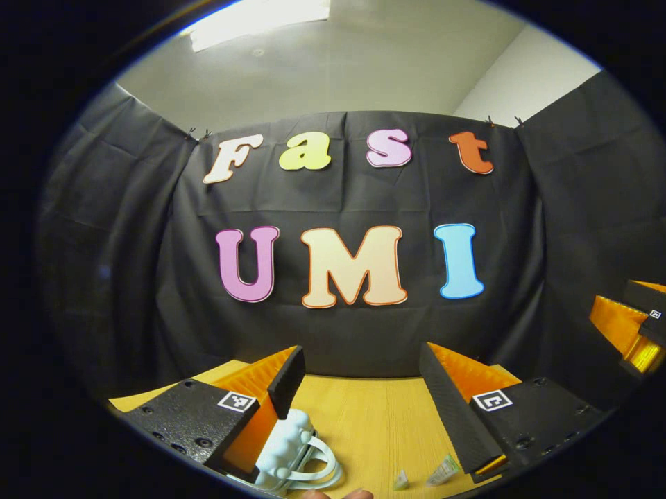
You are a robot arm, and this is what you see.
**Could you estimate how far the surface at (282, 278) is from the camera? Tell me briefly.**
74.8 cm, roughly.

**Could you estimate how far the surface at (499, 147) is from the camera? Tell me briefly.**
68.8 cm, roughly.

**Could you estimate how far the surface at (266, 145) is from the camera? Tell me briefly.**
89.7 cm, roughly.

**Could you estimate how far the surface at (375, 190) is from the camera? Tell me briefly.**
76.4 cm, roughly.

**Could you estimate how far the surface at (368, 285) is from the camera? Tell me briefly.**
69.6 cm, roughly.

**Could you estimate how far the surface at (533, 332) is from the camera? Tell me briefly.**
53.6 cm, roughly.

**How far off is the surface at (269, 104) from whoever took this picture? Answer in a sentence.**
It's roughly 170.1 cm from the lens.

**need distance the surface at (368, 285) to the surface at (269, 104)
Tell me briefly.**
approx 216.9 cm

